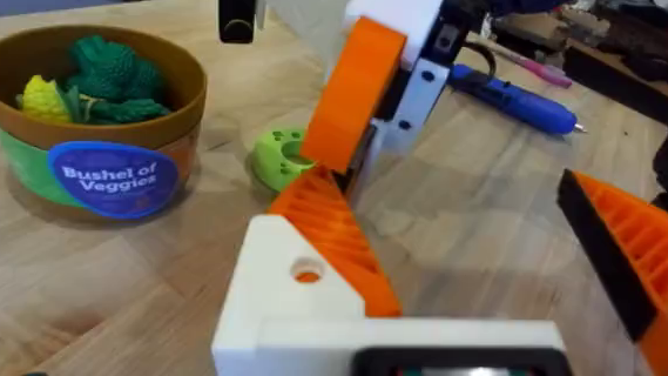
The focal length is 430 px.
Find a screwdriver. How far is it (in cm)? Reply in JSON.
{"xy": [518, 101], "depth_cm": 64.7}
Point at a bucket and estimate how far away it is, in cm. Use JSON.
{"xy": [108, 170], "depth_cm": 27.4}
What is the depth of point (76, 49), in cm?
32.4
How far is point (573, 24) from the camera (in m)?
1.903
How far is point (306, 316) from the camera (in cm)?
8.7
